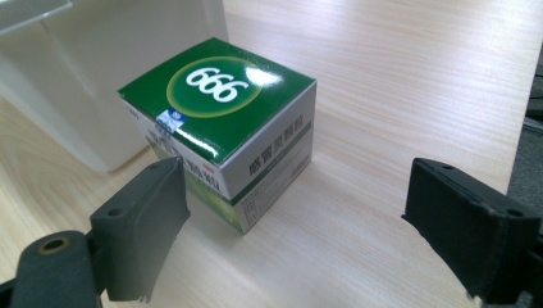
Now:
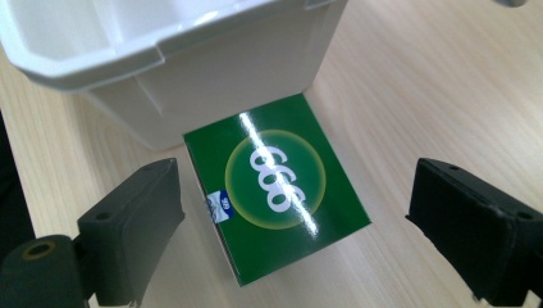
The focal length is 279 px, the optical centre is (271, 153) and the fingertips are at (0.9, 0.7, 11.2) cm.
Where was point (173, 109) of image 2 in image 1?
[107, 94]
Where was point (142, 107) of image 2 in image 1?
[70, 83]
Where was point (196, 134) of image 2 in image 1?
[130, 85]
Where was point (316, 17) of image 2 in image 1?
out of view
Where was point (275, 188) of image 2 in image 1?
[218, 88]
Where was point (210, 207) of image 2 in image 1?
[162, 124]
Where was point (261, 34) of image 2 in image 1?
out of view
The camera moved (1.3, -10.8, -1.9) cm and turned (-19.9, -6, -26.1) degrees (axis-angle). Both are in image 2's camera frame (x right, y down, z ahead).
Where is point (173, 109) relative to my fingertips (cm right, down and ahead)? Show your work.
In image 1: (107, 94)
Lens distortion: small
Corrected for the turn = (107, 94) rotated by (19.9, 6, 26.1) degrees = (187, -85)
Parallax in y = -85 - 109 = -194 px
Pixels from centre = -85 - 153 = -238 px
Depth = (focal length * move down - pixels from centre * move ahead) / parallax = (279 * (-10.8) - (-238) * (-1.9)) / (-194) = (-3013.2 - 452.2) / (-194) = -3465.4 / (-194) = 17.9 cm
Right of the camera = (x - centre x) * depth / focal length = (173 - 271) * 17.9 / 279 = -6.3 cm
Down from the camera = (y - centre y) * depth / focal length = (109 - 153) * 17.9 / 279 = -2.8 cm
Offset = (right, down, depth) - fingertips = (-6.3, -2.8, 17.9) - (0.9, 0.7, 11.2) = (-7.2, -3.5, 6.7) cm
Between the fingers? no
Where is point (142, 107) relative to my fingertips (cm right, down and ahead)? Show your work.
In image 1: (70, 83)
Lens distortion: small
Corrected for the turn = (70, 83) rotated by (19.9, 6, 26.1) degrees = (153, -118)
Parallax in y = -118 - 107 = -225 px
Pixels from centre = -118 - 153 = -271 px
Depth = (focal length * move down - pixels from centre * move ahead) / parallax = (279 * (-10.8) - (-271) * (-1.9)) / (-225) = (-3013.2 - 514.9) / (-225) = -3528.1 / (-225) = 15.7 cm
Right of the camera = (x - centre x) * depth / focal length = (142 - 271) * 15.7 / 279 = -7.3 cm
Down from the camera = (y - centre y) * depth / focal length = (107 - 153) * 15.7 / 279 = -2.6 cm
Offset = (right, down, depth) - fingertips = (-7.3, -2.6, 15.7) - (0.9, 0.7, 11.2) = (-8.2, -3.3, 4.5) cm
Between the fingers? no
